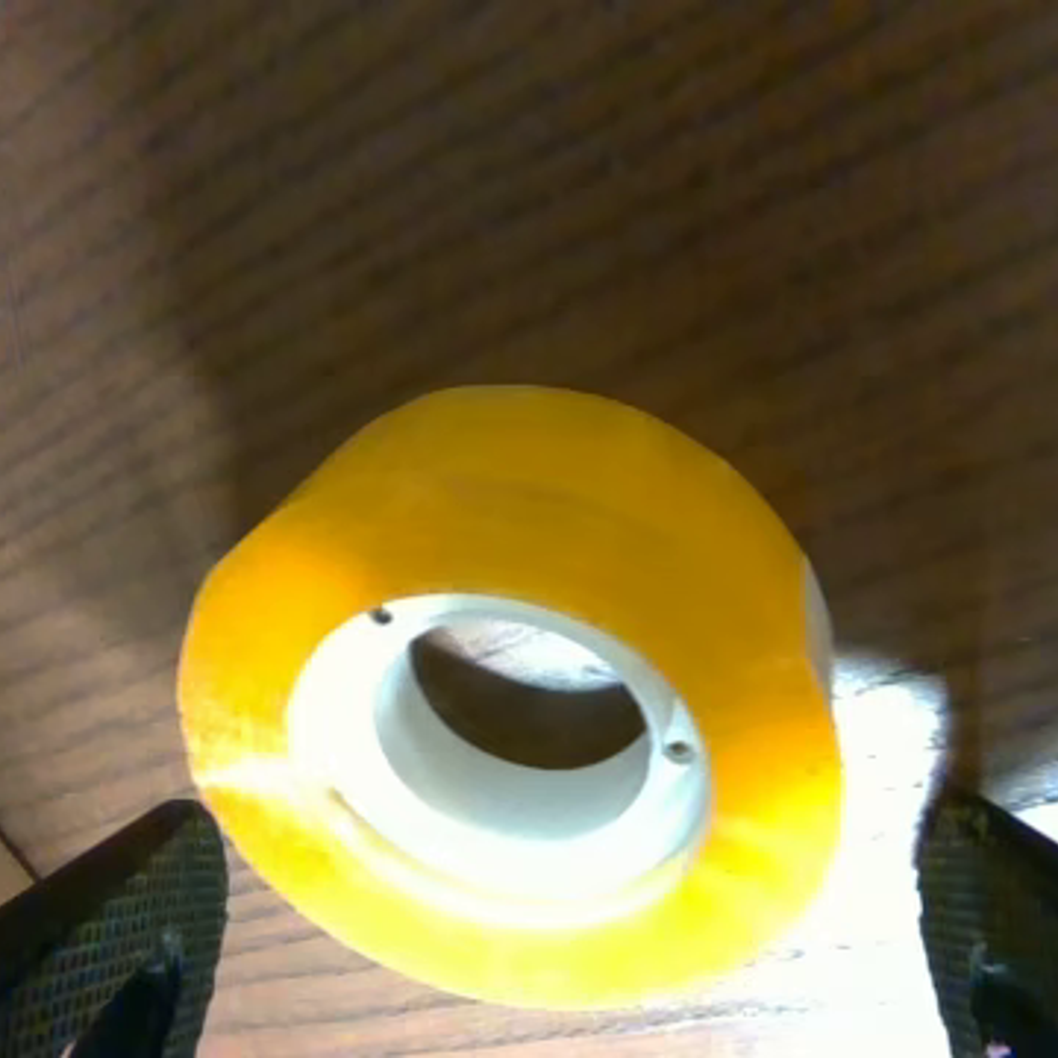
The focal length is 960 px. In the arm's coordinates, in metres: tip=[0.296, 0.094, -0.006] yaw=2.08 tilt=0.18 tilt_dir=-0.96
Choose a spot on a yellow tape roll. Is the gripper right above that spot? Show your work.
Yellow tape roll: pixel (527, 692)
Where the gripper would land: (559, 875)
Gap right in the picture ~ -0.004 m
Gap up in the picture ~ 0.015 m
Picture right, in the arm's axes = (cos(yaw), sin(yaw)) = (cos(2.08), sin(2.08)) = (-0.487, 0.873)
Picture up, in the arm's axes = (-sin(yaw), cos(yaw)) = (-0.873, -0.487)
Move = gap right * picture right + gap up * picture up = -0.004 * (-0.487, 0.873) + 0.015 * (-0.873, -0.487) = (-0.011, -0.011) m
Goal = tip + move = (0.296, 0.094) + (-0.011, -0.011) = (0.285, 0.083) m
Length of the move = sqrt((-0.011)**2 + (-0.011)**2) = 0.016 m
Lined up (within 0.02 m)? 0.016 < 0.02, so yes
